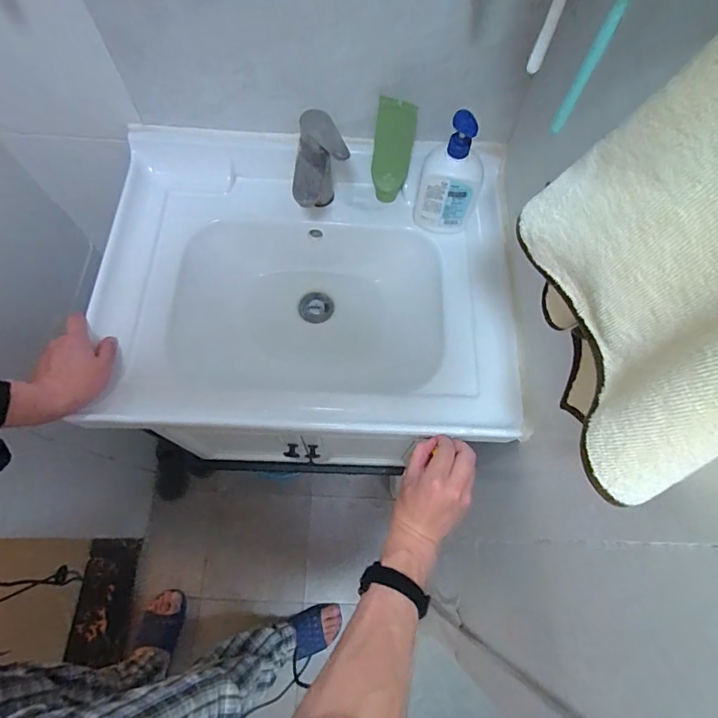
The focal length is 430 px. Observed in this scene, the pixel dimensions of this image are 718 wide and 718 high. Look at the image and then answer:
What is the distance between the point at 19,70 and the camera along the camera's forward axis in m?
0.619

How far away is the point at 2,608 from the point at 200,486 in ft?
1.783

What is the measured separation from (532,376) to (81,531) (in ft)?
3.369

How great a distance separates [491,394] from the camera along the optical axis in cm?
60.4

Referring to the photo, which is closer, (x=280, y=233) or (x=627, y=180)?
(x=627, y=180)

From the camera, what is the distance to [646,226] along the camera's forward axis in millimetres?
227

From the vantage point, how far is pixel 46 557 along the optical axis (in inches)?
41.09

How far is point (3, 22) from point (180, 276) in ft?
1.231

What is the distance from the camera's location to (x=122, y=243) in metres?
0.686

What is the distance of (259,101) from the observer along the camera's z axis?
64.8cm

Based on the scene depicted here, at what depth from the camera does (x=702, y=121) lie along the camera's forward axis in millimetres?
195

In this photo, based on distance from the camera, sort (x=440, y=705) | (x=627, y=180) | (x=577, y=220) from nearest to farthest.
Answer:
(x=627, y=180), (x=577, y=220), (x=440, y=705)

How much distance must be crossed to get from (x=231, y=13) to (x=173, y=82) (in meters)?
0.151

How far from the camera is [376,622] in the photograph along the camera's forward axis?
0.422m

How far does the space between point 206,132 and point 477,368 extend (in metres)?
0.566

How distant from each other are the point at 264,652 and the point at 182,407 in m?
0.799

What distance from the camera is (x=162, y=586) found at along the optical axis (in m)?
1.223

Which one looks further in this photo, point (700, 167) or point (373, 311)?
point (373, 311)

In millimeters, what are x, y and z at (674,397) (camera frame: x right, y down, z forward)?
(160, 19, 219)

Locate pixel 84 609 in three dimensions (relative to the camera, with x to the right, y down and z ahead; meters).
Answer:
(-0.751, 0.685, 1.176)

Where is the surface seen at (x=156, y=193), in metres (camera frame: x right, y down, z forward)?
(-0.332, -0.272, 0.704)

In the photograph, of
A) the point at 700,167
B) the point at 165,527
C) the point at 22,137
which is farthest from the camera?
the point at 165,527

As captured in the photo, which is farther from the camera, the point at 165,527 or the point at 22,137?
the point at 165,527
